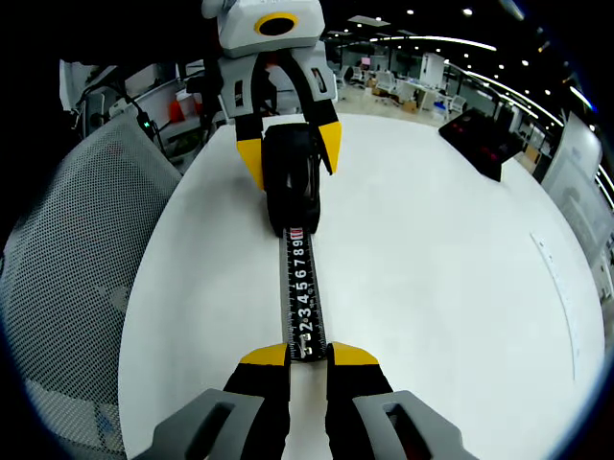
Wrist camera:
Operator: Depth ordering question: the spot at [397, 202] in front of the spot at [349, 271] relative to the camera?
Robot: no
Operator: Distance, the spot at [389, 163] to the spot at [397, 202]?
Robot: 9 cm
Operator: From where this photo was taken, how far away is the spot at [389, 163]?
Robot: 27 cm
Operator: Let me know the depth of the spot at [383, 296].
Robot: 15 cm
Operator: What's the camera's distance to the spot at [271, 281]?
Robot: 16 cm
Operator: Can you tell how far the spot at [281, 93] is from the camera?
Robot: 104 cm
Operator: Judging from the image, how far is the spot at [281, 93] from the spot at [349, 271]?
Robot: 134 cm
